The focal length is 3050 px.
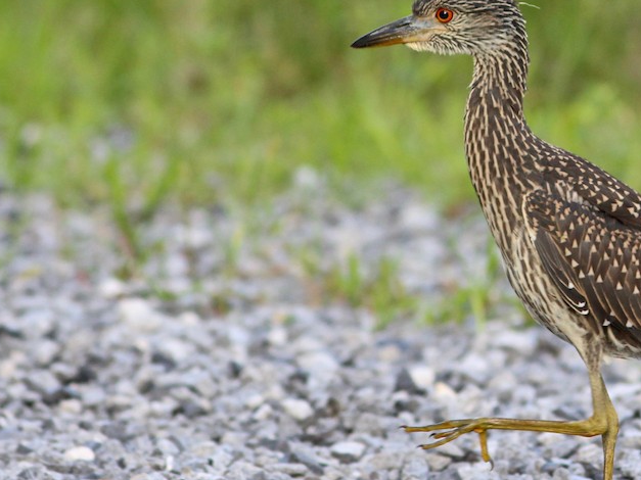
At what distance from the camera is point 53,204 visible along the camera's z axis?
51.3 feet

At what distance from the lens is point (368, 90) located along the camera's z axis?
18028mm

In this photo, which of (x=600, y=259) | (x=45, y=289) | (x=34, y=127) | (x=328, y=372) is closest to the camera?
(x=600, y=259)

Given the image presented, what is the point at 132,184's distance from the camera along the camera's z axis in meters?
16.1

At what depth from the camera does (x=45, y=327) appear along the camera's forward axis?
1189 cm

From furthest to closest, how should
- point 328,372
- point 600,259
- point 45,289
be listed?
1. point 45,289
2. point 328,372
3. point 600,259

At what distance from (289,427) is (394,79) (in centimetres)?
872

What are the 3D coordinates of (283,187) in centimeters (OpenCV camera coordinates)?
(-20, -28, 1630)

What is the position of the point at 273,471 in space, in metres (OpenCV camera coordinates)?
(-0.14, 0.71, 9.31)

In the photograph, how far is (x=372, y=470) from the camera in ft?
31.3

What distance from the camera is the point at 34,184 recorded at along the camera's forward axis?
15.9 m

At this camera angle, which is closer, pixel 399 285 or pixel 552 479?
pixel 552 479

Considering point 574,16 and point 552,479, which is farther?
point 574,16

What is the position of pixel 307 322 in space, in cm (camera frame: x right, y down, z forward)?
(-5, 34, 1260)

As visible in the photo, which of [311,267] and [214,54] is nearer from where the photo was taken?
[311,267]

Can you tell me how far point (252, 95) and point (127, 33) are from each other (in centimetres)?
264

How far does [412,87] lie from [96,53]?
8.45ft

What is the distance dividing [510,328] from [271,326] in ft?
3.23

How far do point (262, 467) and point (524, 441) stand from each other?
1256 millimetres

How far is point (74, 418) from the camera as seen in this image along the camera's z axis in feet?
33.8

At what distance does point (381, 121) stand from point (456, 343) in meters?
4.71

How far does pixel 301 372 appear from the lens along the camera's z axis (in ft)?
36.7

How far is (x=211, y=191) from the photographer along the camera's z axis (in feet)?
51.9
